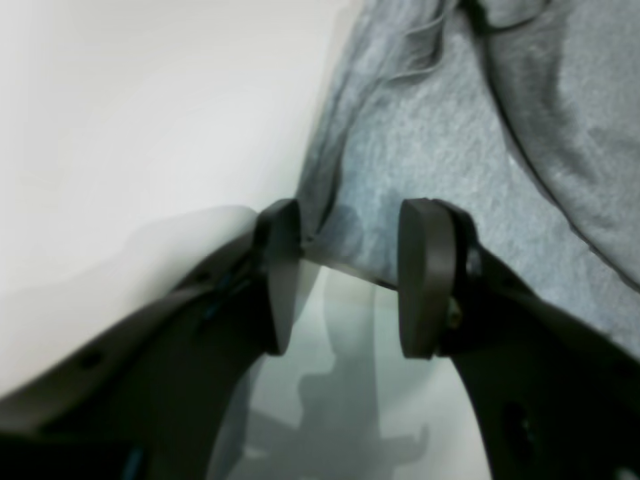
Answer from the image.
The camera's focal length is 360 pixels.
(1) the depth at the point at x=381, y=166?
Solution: ~15.3 cm.
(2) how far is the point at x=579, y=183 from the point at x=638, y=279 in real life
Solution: ~14.5 cm.
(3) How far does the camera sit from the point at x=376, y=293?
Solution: ~16.2 cm.
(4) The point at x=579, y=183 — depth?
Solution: ~20.6 cm.
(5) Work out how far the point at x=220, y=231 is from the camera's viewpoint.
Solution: ~13.1 cm.
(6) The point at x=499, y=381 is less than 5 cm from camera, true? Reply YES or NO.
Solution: NO.
